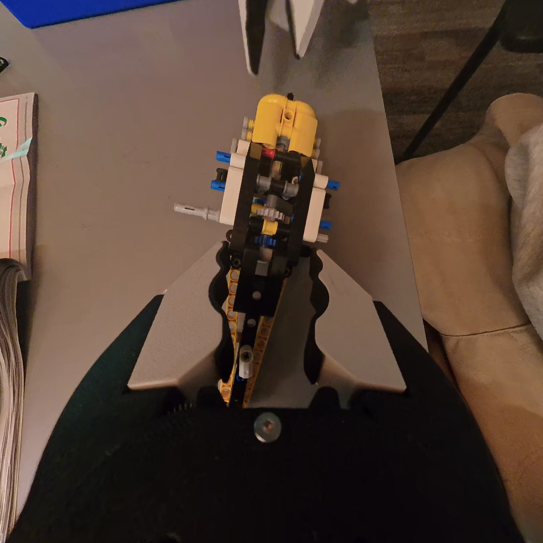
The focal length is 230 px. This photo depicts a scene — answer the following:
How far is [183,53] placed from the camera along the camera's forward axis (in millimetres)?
236

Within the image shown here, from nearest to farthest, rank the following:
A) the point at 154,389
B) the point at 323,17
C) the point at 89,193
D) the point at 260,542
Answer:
1. the point at 260,542
2. the point at 154,389
3. the point at 89,193
4. the point at 323,17

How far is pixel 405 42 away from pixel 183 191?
1.611m

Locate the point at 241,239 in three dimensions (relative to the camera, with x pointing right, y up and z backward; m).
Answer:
(-0.017, 0.018, -0.127)

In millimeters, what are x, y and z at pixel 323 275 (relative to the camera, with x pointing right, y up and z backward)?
(24, -2, -106)

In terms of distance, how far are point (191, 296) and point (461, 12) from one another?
6.506 ft

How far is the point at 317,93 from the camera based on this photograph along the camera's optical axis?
0.711 ft

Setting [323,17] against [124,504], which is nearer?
[124,504]

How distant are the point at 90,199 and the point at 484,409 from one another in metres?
0.366

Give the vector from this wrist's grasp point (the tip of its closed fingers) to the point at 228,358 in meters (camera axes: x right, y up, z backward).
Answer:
(-0.015, -0.044, 0.076)

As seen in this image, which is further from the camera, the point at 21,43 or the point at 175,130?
the point at 21,43

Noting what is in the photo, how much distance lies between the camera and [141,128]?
0.216m

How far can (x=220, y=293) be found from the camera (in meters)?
0.102

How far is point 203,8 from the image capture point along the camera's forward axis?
249 millimetres

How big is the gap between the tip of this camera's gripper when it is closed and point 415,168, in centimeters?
22.3

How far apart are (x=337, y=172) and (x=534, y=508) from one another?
0.931 ft

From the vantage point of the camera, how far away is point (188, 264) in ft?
0.605

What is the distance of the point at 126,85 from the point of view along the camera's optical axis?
229mm

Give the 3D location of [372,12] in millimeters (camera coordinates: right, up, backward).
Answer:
(529, 1349, -1188)

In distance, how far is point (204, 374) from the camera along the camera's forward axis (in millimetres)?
66

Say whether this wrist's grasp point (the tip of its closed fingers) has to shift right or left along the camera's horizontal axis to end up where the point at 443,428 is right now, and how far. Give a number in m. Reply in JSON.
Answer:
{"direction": "right", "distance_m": 0.040}

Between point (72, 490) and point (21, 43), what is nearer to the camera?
point (72, 490)

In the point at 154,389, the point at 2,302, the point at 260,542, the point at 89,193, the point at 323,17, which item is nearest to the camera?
the point at 260,542

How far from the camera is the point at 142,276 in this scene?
7.21 inches

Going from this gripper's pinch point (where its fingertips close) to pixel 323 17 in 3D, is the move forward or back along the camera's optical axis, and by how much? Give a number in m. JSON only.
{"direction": "forward", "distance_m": 0.085}

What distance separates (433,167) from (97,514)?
0.334 meters

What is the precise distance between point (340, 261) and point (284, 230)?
69mm
